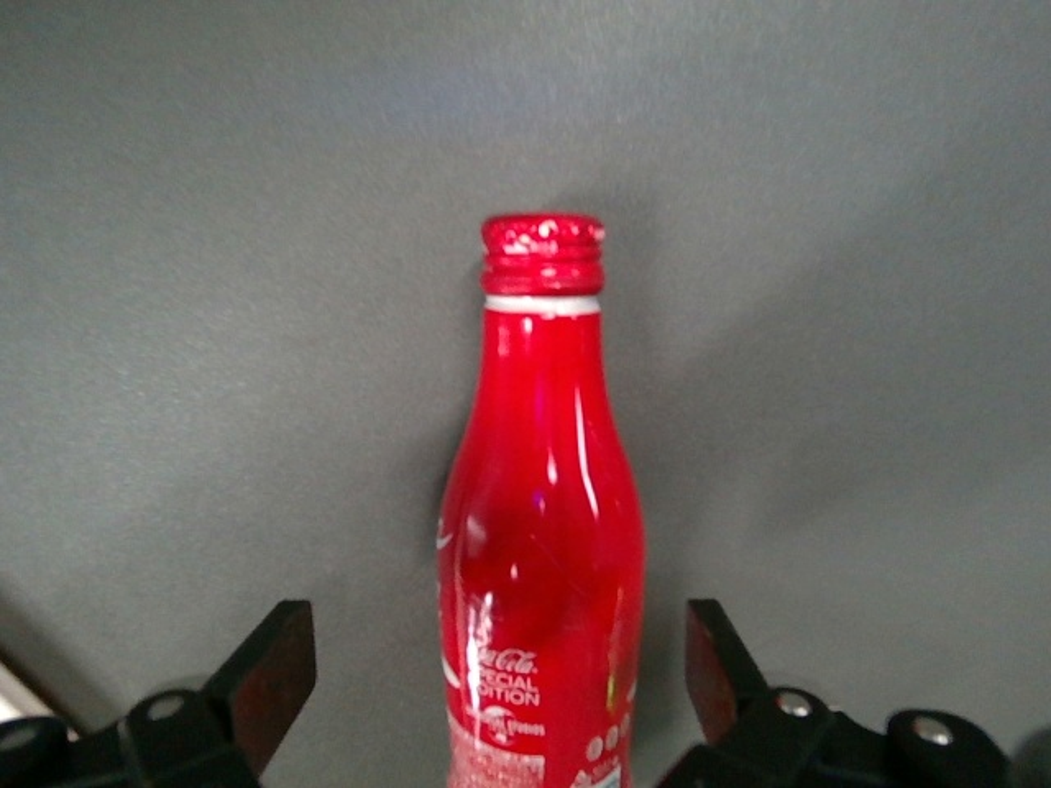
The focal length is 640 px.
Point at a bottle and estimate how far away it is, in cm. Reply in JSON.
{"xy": [542, 542], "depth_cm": 14.0}
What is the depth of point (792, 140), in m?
0.161
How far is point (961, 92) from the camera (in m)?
0.160
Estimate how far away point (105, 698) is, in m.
0.182
